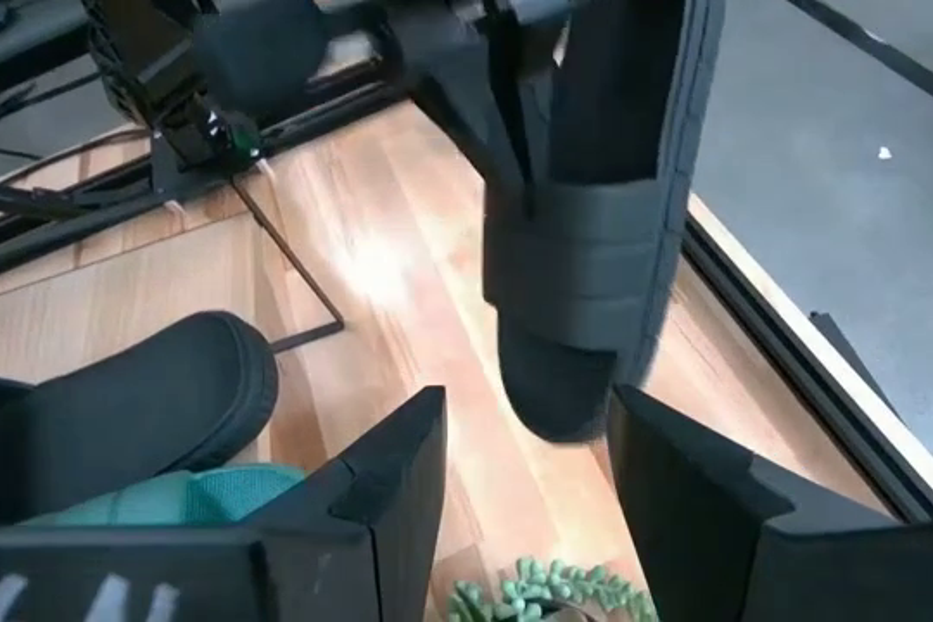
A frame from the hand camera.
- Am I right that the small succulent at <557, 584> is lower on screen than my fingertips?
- Yes.
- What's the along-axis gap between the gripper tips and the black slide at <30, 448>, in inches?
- 5.1 inches.
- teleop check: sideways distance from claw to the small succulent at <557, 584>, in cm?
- Right: 3.5 centimeters.
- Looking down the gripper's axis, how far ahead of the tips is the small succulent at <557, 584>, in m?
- 0.159 meters.
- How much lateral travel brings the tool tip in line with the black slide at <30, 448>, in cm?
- Left: 22.7 centimeters.
